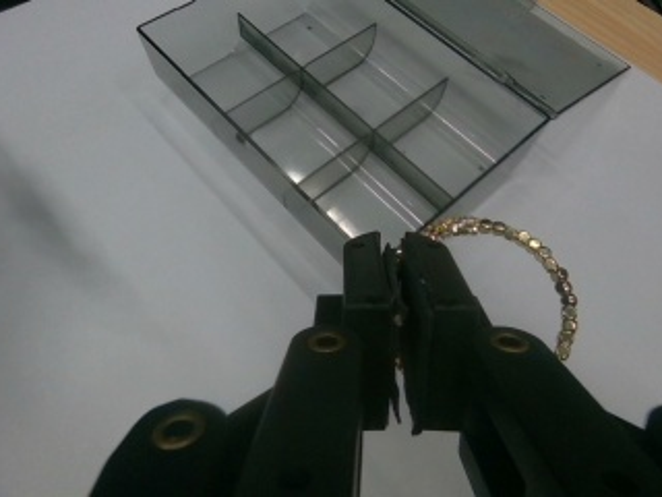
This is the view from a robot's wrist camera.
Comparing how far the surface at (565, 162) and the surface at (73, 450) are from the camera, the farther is the surface at (565, 162).
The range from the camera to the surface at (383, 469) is 0.190 metres.
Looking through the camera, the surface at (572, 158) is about 0.264 metres away.
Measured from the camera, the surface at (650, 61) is 0.325 metres away.
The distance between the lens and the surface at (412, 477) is 0.189 metres.
